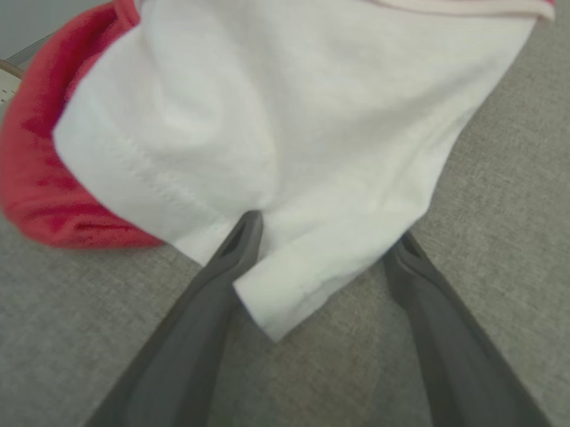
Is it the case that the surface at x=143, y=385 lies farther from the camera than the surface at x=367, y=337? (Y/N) N.
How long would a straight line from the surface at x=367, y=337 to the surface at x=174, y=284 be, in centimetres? 5.6 centimeters.
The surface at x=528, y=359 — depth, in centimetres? 7.1 centimeters.
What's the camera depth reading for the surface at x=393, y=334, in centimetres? 7.7 centimeters.
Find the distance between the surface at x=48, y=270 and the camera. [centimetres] 9.0 centimeters.
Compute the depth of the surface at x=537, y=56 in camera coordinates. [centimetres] 11.6 centimeters.
